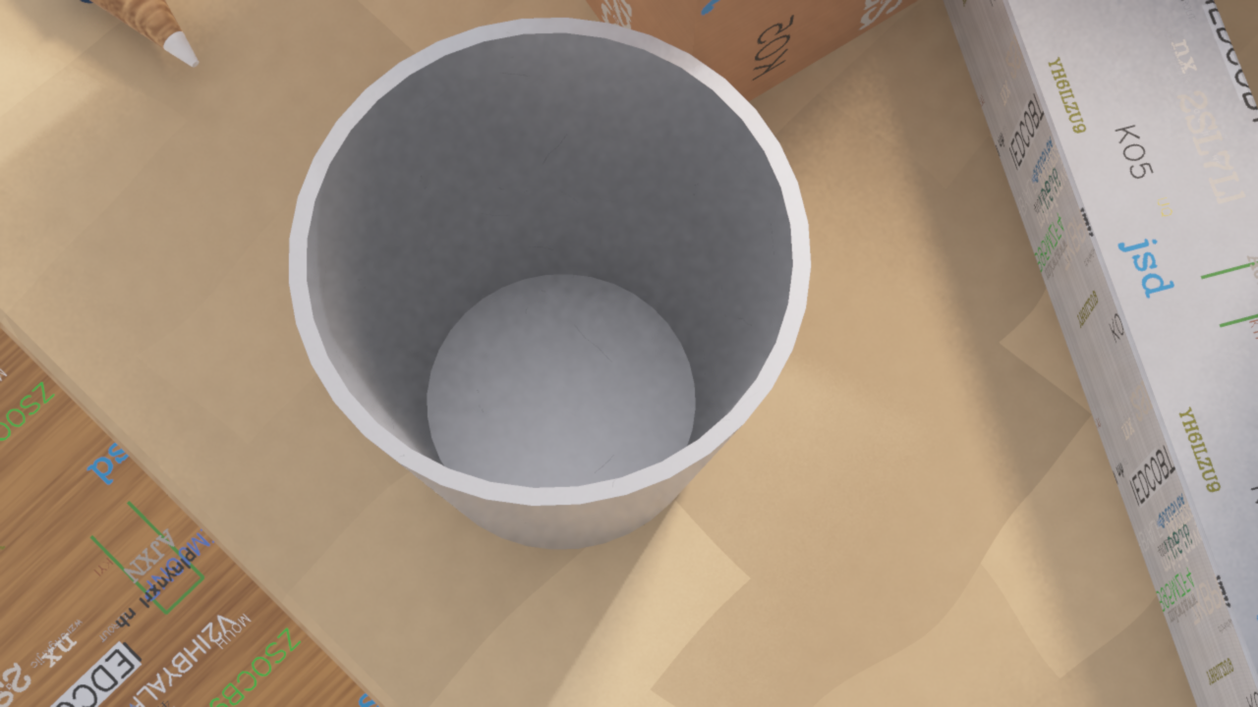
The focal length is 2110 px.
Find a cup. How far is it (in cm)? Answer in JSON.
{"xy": [550, 272], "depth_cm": 45.0}
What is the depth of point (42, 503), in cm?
134.0
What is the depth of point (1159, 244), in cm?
41.6
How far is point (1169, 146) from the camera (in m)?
0.422
